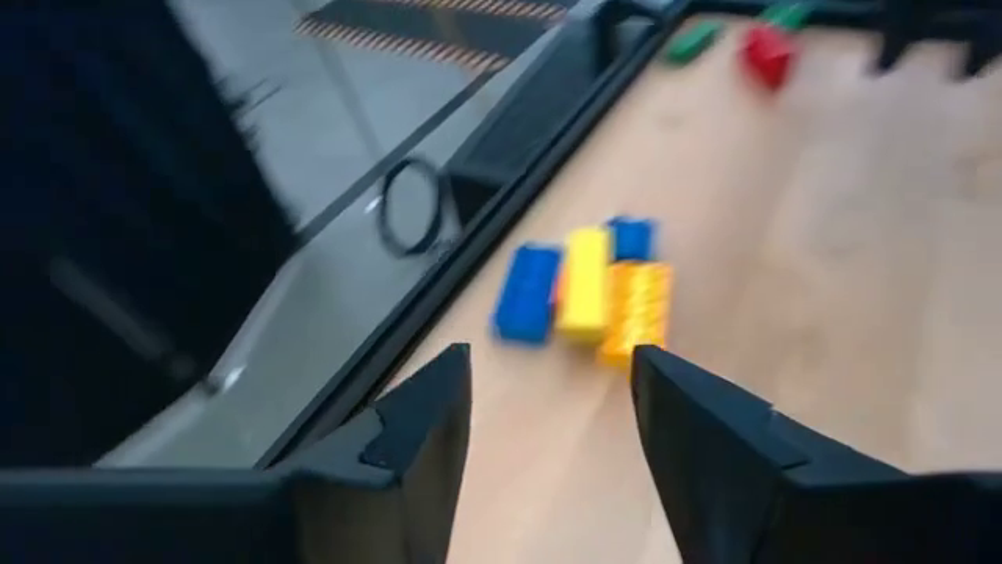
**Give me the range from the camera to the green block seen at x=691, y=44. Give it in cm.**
48.8 cm

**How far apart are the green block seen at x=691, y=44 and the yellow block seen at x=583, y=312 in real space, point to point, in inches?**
14.1 in

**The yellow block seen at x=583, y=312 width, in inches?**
1.0 in

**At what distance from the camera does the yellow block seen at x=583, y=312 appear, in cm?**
26.9 cm

